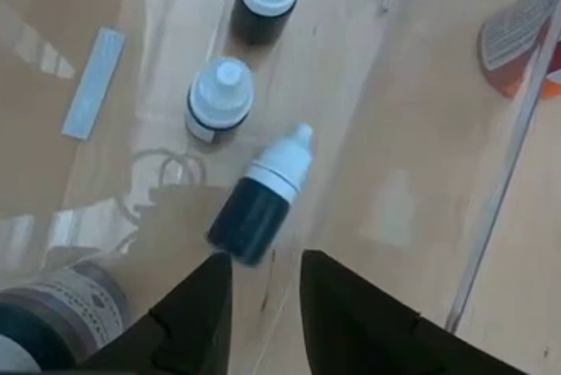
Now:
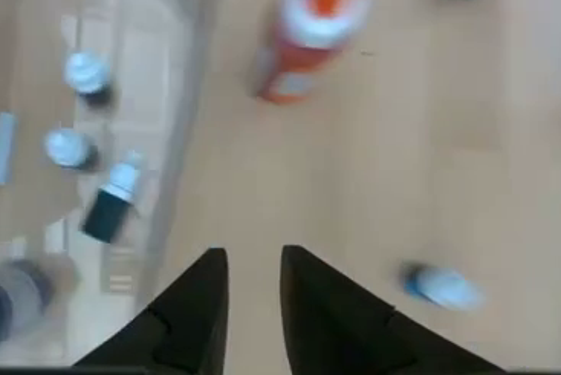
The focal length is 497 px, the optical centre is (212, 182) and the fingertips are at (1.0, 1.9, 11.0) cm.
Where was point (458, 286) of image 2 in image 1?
out of view
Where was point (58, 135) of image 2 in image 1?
[227, 63]
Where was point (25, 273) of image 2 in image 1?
[104, 289]
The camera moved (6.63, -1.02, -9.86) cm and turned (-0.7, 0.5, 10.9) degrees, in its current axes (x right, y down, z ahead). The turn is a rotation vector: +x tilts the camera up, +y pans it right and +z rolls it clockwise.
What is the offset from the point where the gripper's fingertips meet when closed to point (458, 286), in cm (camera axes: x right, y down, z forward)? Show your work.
In image 1: out of view, so can't triangulate
Depth by eye ≈ 24.3 cm
Right of the camera ≈ 12.2 cm
Down from the camera ≈ 5.2 cm
From the fingertips = (right, down, depth) - fingertips = (12.2, 5.2, 24.3) - (1.0, 1.9, 11.0) = (11.2, 3.3, 13.3) cm
If I closed now, would that point be between the fingertips? no
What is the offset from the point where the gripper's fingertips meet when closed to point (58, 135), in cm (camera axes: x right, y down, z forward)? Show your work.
In image 1: (227, 63)
Lens distortion: small
Corrected for the turn = (227, 63) rotated by (0.7, -0.5, -10.9) degrees = (199, 56)
Disparity in x = 199 - 58 = 141 px
Pixels from centre = 199 - 212 = -13 px
Depth = (focal length * move right - pixels from centre * move ahead) / disparity = (497 * 6.63 - (-13) * (-9.86)) / 141 = (3295.11 - 128.18) / 141 = 3166.93 / 141 = 22.5 cm
Right of the camera = (x - centre x) * depth / focal length = (58 - 212) * 22.5 / 497 = -7.0 cm
Down from the camera = (y - centre y) * depth / focal length = (135 - 182) * 22.5 / 497 = -2.1 cm
From the fingertips = (right, down, depth) - fingertips = (-7.0, -2.1, 22.5) - (1.0, 1.9, 11.0) = (-8.0, -4.0, 11.5) cm
If I closed now, would that point be between the fingertips? no
